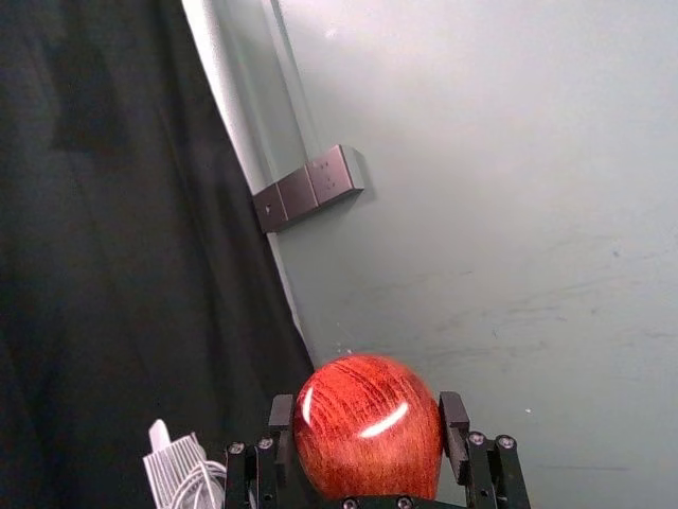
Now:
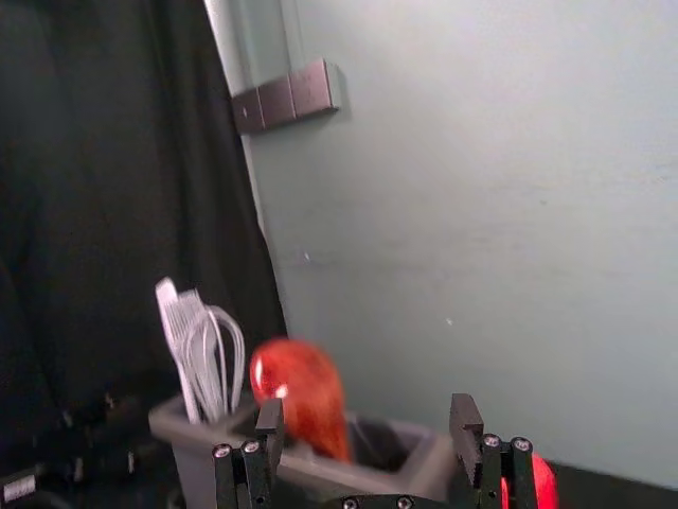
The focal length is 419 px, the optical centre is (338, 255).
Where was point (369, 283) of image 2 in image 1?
[424, 375]
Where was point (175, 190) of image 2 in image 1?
[203, 298]
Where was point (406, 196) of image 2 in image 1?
[449, 270]
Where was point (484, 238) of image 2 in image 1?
[552, 305]
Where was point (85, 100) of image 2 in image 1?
[109, 221]
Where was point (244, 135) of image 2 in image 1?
[269, 233]
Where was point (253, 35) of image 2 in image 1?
[268, 135]
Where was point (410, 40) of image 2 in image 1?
[424, 109]
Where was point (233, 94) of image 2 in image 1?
[254, 193]
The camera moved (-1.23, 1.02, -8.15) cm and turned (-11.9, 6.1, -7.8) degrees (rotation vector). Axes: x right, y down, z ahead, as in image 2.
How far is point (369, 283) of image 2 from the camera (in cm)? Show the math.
Match in image 1: (424, 375)
Lens distortion: small
Without the rotation = (424, 375) rotated by (11.9, -6.1, 7.8) degrees = (366, 291)
Shift in y = 291 - 283 = 8 px, too small to triangulate
Depth by eye ~ 88.2 cm
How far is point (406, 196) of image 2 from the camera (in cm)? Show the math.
Match in image 1: (449, 270)
Lens distortion: small
Without the rotation = (449, 270) rotated by (11.9, -6.1, 7.8) degrees = (406, 195)
Shift in y = 195 - 196 = -1 px, too small to triangulate
Depth by eye ~ 79.2 cm
